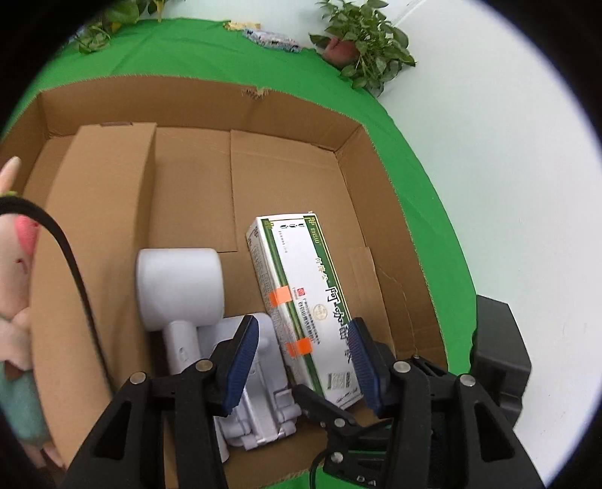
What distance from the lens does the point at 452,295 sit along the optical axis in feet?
1.541

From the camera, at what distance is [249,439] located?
0.145 m

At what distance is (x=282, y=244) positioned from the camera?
0.213 meters

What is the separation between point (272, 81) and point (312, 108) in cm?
25.7

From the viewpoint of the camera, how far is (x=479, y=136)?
1.556 feet

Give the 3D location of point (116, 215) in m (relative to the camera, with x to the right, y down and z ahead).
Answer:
(-0.137, -0.033, 0.126)

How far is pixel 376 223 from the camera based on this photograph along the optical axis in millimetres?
311

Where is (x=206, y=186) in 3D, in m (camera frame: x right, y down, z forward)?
(-0.115, -0.088, 0.248)

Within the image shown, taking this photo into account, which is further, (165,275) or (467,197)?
(467,197)

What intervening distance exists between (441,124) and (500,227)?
394 millimetres

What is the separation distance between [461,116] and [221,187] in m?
0.763

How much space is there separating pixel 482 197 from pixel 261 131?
61.7 cm

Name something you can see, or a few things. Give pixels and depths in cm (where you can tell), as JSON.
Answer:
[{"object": "smaller brown carton", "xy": [94, 233]}, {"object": "pink plush toy", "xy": [14, 263]}, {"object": "open cardboard box", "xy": [289, 109], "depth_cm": 30.2}, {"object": "white hair dryer", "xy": [180, 285], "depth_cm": 15.5}]

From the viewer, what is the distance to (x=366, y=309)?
0.288m

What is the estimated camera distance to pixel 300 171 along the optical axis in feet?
1.079

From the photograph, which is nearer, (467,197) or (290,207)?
(290,207)

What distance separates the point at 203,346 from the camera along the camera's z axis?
0.560 ft

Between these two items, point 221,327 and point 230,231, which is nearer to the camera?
point 221,327
